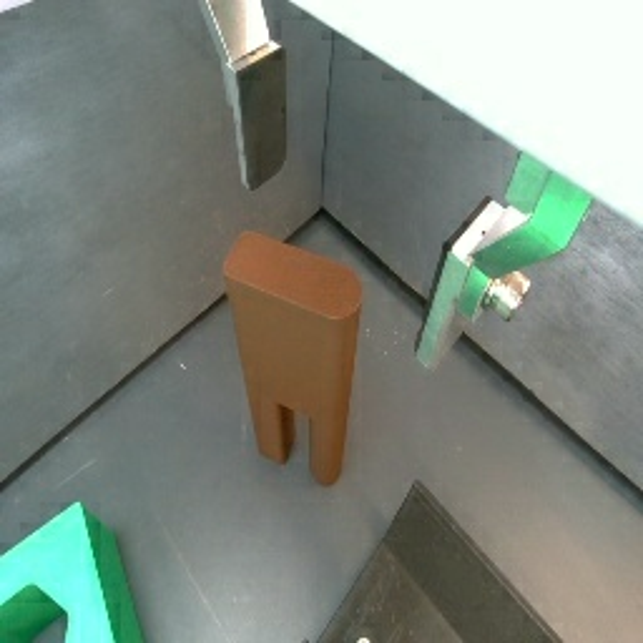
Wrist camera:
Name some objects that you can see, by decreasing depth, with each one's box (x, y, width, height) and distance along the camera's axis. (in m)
dark metal tray: [319, 482, 241, 161], 0.245 m
green plastic block: [0, 502, 143, 141], 0.213 m
brown two-legged block: [224, 234, 138, 251], 0.172 m

